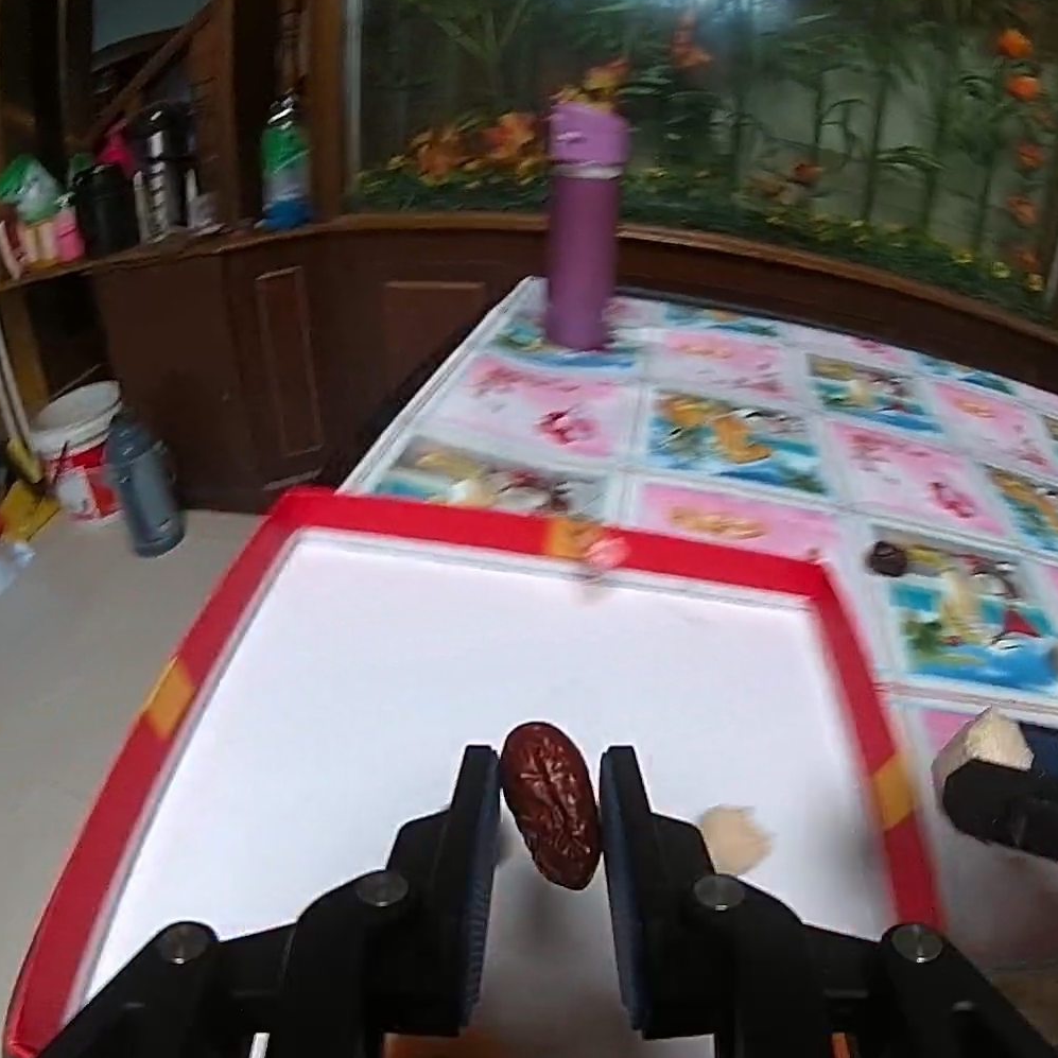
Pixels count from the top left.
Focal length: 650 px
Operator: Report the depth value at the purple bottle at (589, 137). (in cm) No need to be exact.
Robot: 42 centimeters
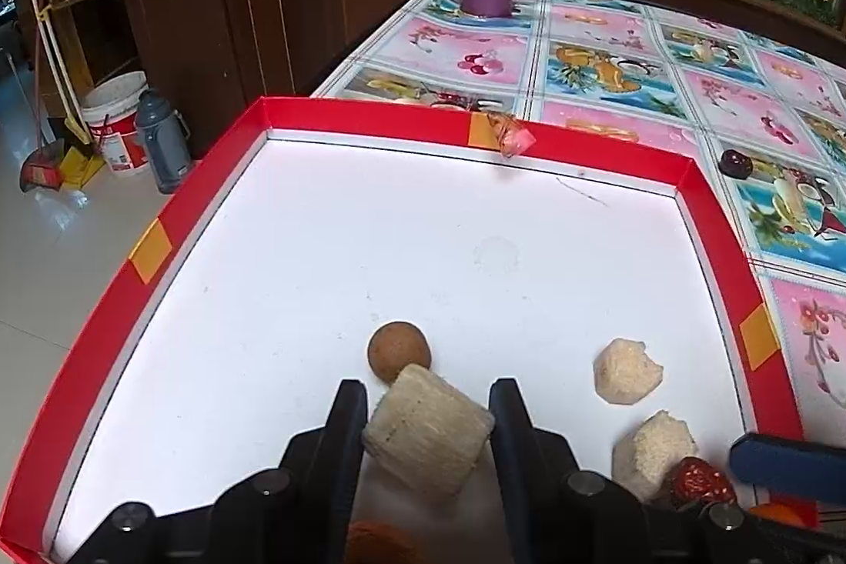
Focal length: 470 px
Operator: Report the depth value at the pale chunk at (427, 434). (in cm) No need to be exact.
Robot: 10 centimeters
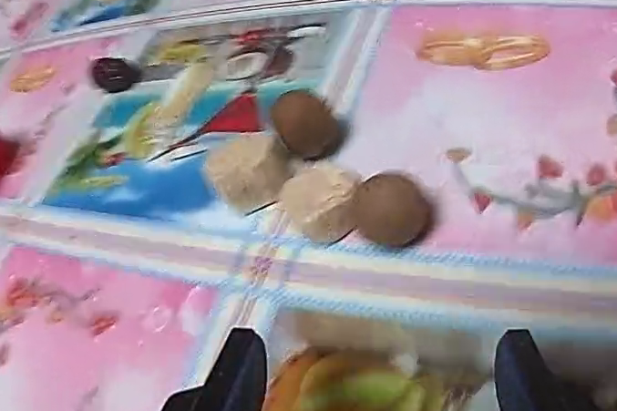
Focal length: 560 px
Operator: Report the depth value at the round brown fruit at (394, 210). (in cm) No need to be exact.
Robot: 16 centimeters
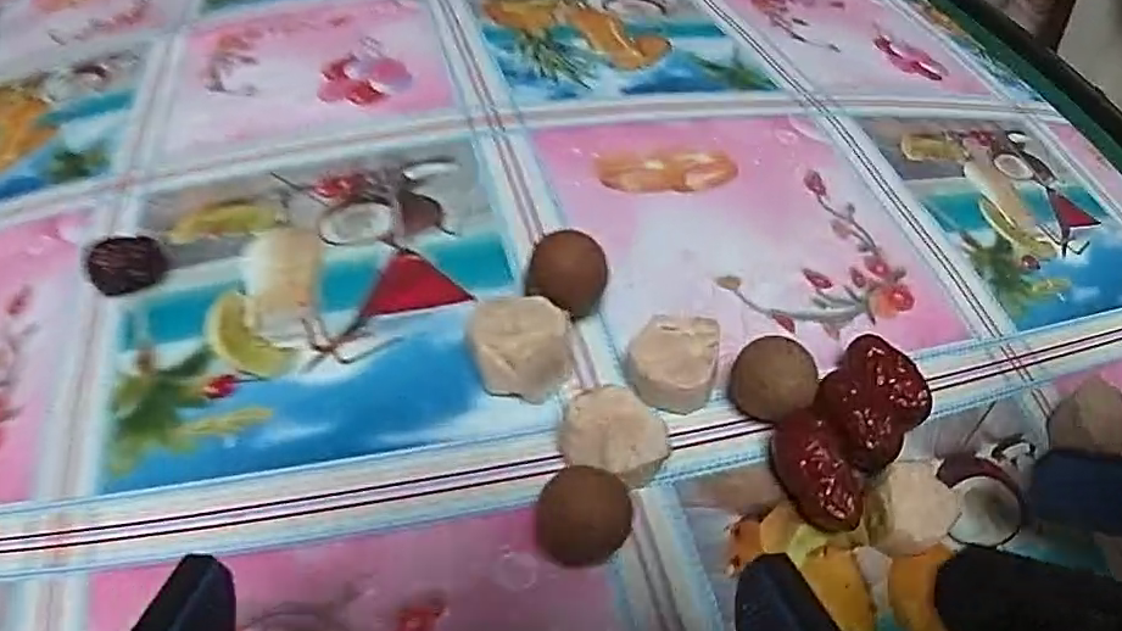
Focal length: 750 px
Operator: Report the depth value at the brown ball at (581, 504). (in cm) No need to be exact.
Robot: 15 centimeters
